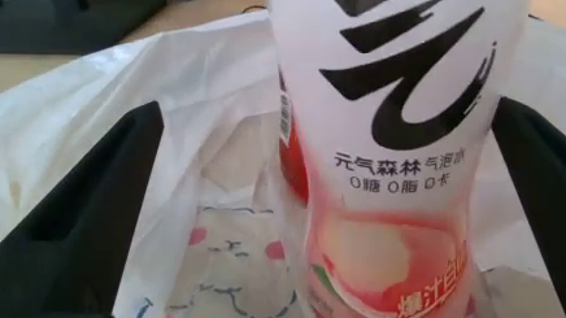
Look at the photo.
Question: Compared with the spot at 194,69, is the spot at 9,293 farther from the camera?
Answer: No

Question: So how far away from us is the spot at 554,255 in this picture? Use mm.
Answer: Around 93 mm.

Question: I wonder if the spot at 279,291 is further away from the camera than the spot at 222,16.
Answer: No

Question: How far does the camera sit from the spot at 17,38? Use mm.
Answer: Depth: 517 mm.

